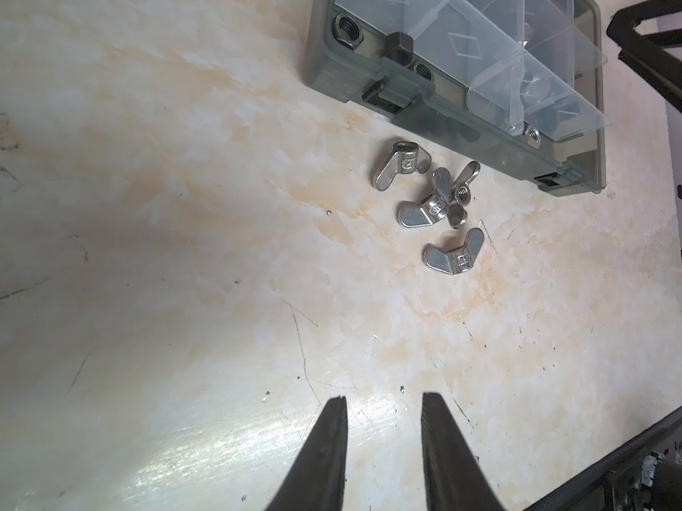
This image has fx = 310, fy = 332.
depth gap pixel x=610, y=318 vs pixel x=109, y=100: 20 cm.
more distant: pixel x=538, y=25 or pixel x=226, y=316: Pixel x=538, y=25.
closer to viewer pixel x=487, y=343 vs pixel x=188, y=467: Pixel x=188, y=467.
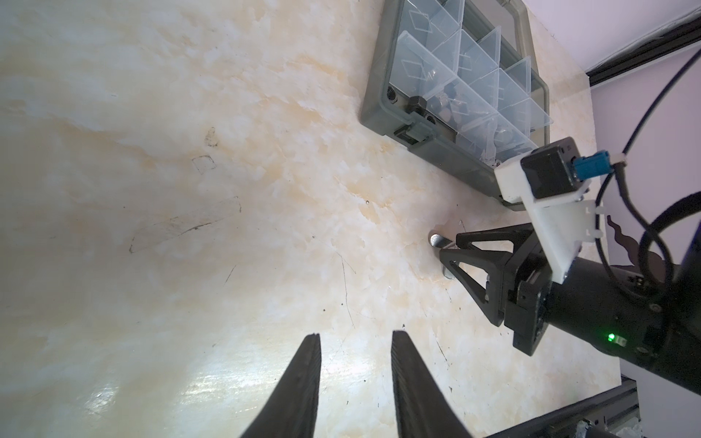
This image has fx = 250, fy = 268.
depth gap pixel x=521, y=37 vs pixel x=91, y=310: 31 cm.
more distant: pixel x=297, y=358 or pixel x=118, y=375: Pixel x=118, y=375.
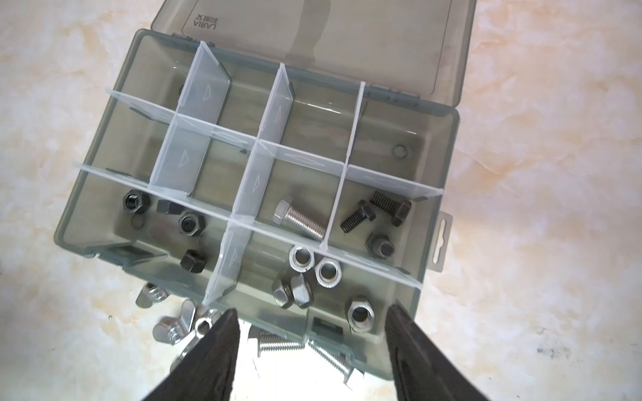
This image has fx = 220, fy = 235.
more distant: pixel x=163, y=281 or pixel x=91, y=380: Pixel x=91, y=380.
